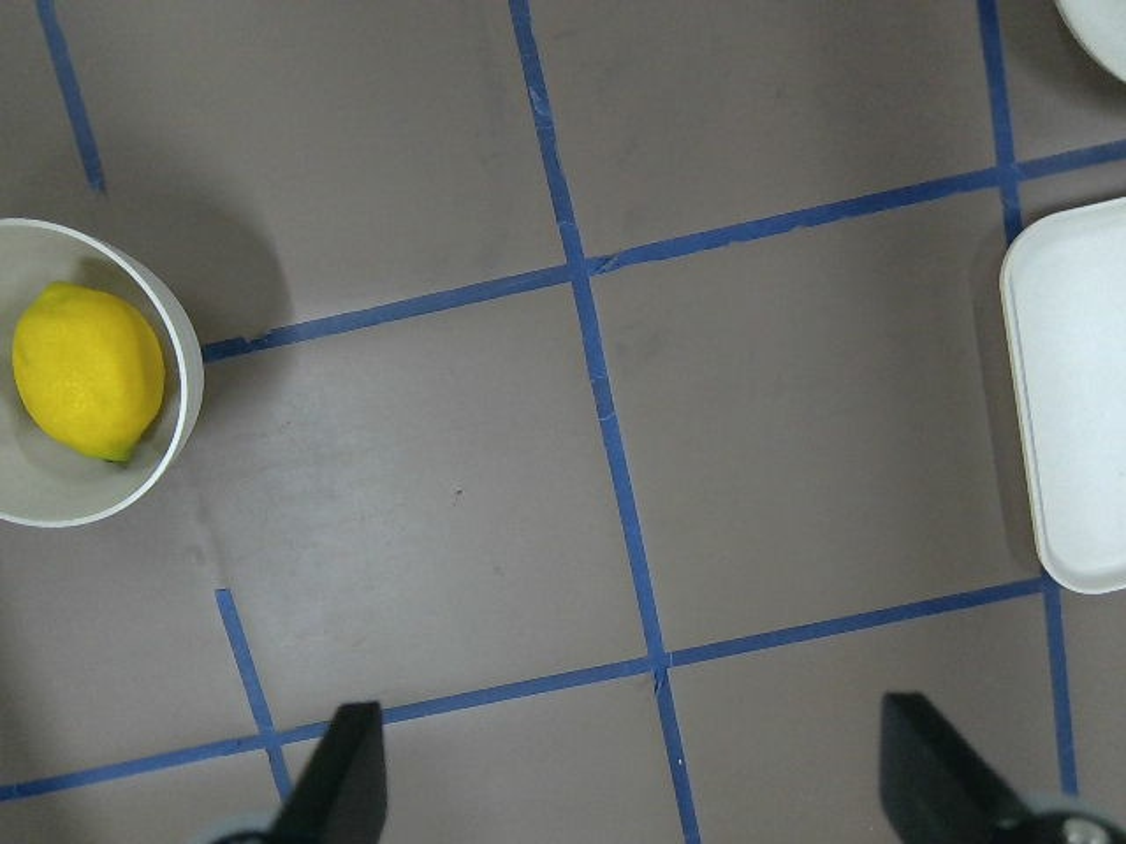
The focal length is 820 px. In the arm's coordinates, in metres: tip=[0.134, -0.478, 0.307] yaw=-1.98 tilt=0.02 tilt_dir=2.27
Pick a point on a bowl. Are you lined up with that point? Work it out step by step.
Bowl: pixel (55, 484)
Going straight down, the gripper lands at: (593, 453)
Error right in the picture ≈ -0.286 m
Error up in the picture ≈ -0.002 m
Picture right, in the arm's axes = (cos(yaw), sin(yaw)) = (cos(-1.98), sin(-1.98)) = (-0.398, -0.917)
Picture up, in the arm's axes = (-sin(yaw), cos(yaw)) = (0.917, -0.398)
Move = error right * picture right + error up * picture up = -0.286 * (-0.398, -0.917) + (-0.002) * (0.917, -0.398) = (0.112, 0.263) m
New position = tip + move = (0.134, -0.478) + (0.112, 0.263) = (0.246, -0.215) m
Length of the move = sqrt(0.112^2 + 0.263^2) = 0.286 m
Lined up (within 0.02 m)? 0.286 >= 0.02, so no
